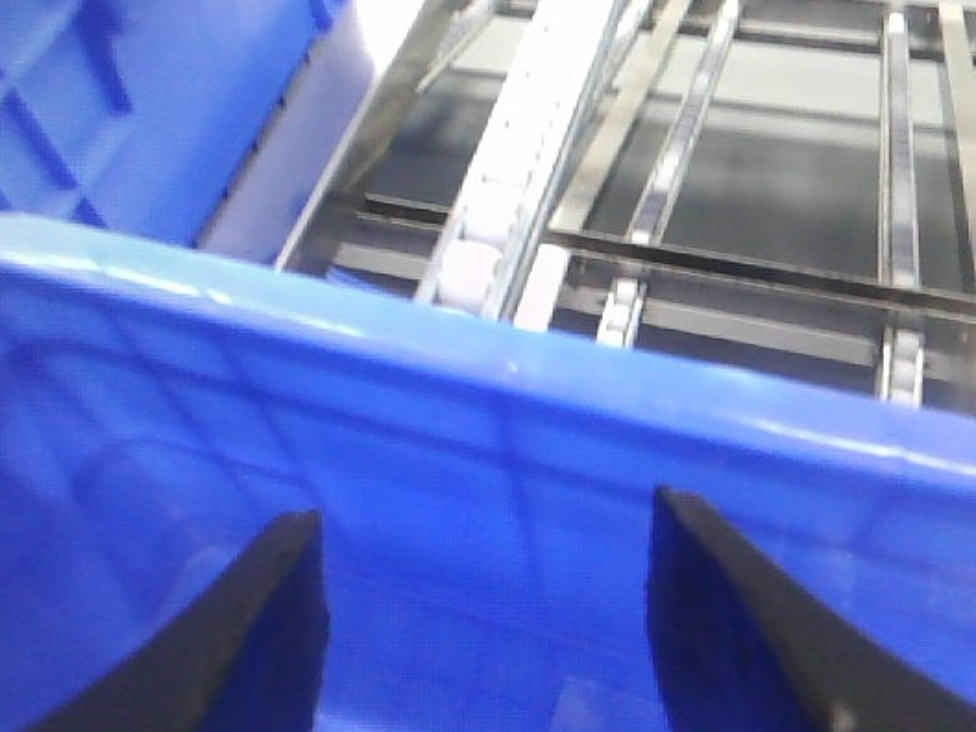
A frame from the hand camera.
Q: Need to align with the blue crate seen at (89, 56): what's my horizontal and vertical correction? No need to be exact.
A: 0.13 m left, 0.05 m up
Q: What is the depth gap between the gripper fingertips and the blue crate seen at (89, 56), along the approach direction only? No need to be exact.
A: 0.21 m
